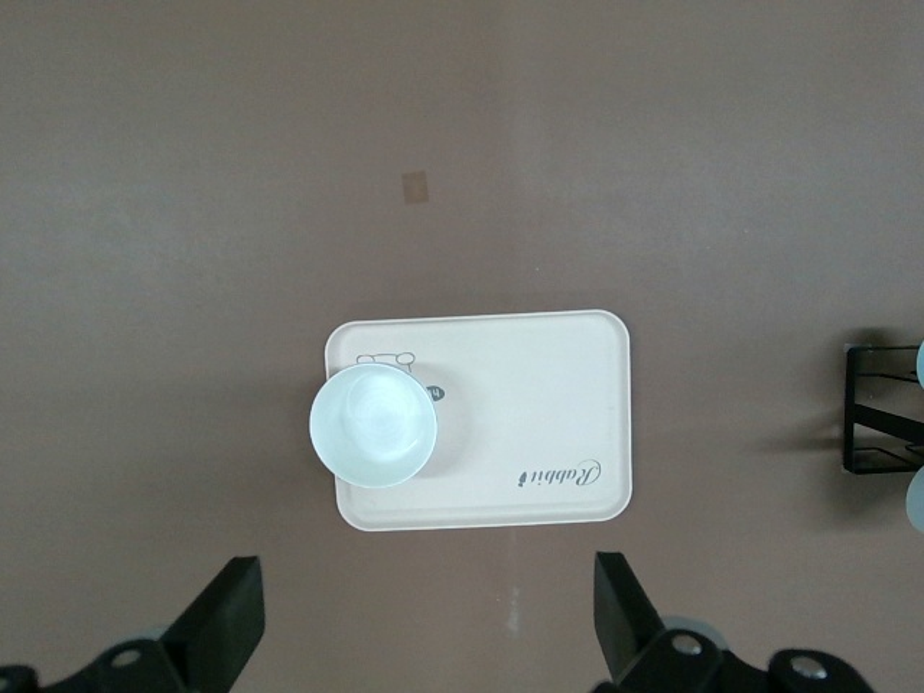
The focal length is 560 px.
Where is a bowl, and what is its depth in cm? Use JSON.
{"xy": [371, 422], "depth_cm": 56.3}
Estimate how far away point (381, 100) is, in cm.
54.4
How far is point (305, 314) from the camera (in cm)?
56.9
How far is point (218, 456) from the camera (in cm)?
58.7
